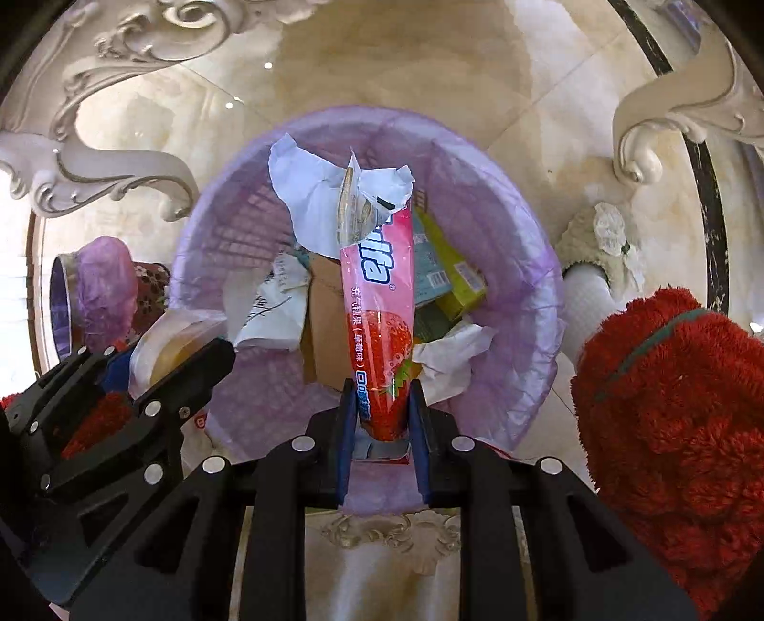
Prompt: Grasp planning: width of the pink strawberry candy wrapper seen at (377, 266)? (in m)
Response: Approximately 0.025 meters.

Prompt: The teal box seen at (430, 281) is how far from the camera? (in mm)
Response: 189 millimeters from the camera.

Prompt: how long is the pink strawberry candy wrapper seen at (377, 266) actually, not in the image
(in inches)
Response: Looks like 3.2 inches.

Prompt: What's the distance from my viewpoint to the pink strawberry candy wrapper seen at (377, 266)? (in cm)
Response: The camera is 11.0 centimeters from the pink strawberry candy wrapper seen at (377, 266).

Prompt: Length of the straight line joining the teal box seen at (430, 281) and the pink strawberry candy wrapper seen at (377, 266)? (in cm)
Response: Approximately 8.5 centimeters.

